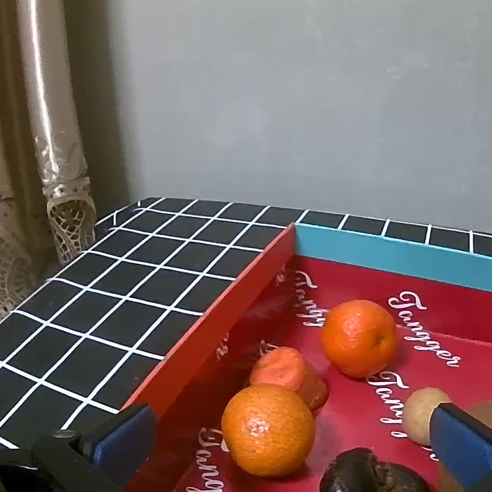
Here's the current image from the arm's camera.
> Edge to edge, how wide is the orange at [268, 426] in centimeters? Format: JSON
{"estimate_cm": 3.7}
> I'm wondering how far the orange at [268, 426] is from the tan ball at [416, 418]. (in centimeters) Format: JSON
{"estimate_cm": 6.9}
